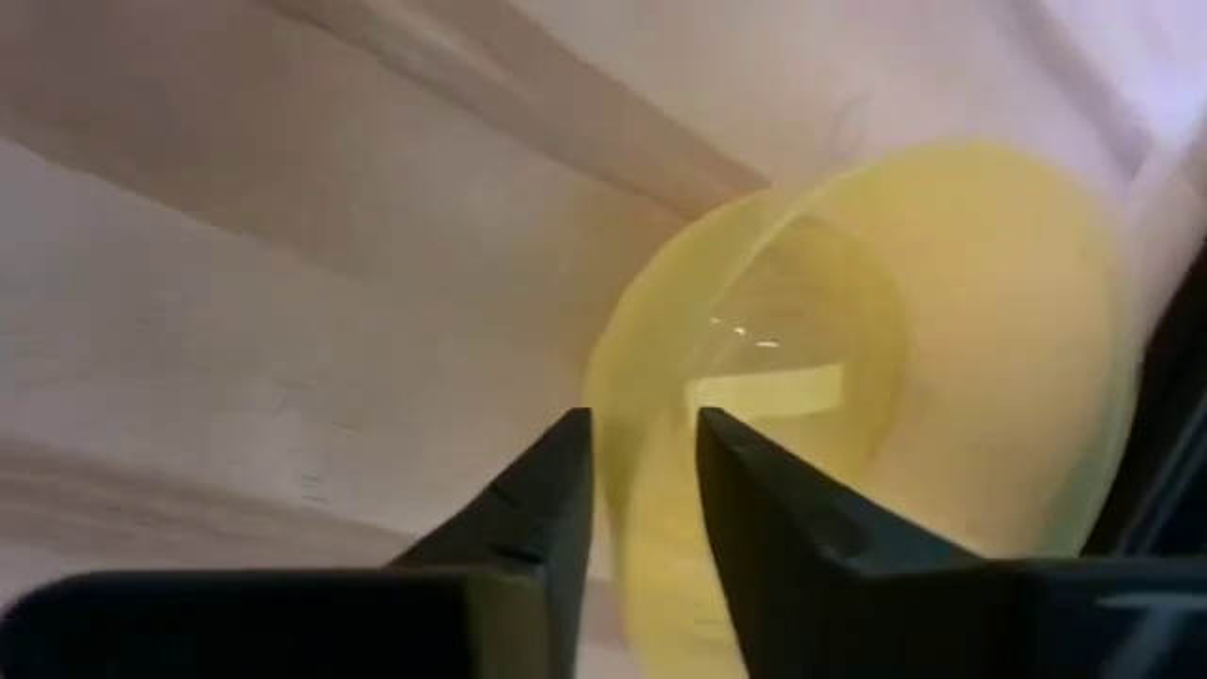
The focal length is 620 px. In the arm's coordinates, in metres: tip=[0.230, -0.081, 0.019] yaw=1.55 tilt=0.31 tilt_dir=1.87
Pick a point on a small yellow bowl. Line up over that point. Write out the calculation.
Small yellow bowl: at (906, 321)
Going straight down, the gripper lands at: (609, 391)
Error right in the picture ~ 0.085 m
Error up in the picture ~ 0.010 m
Picture right, in the arm's axes = (cos(yaw), sin(yaw)) = (cos(1.55), sin(1.55)) = (0.021, 1.000)
Picture up, in the arm's axes = (-sin(yaw), cos(yaw)) = (-1.000, 0.021)
Move = error right * picture right + error up * picture up = 0.085 * (0.021, 1.000) + 0.010 * (-1.000, 0.021) = (-0.008, 0.085) m
Target = tip + move = (0.230, -0.081) + (-0.008, 0.085) = (0.222, 0.004) m
Length of the move = sqrt((-0.008)**2 + 0.085**2) = 0.085 m
Already lined up (within 0.02 m)? 0.085 >= 0.02, so no
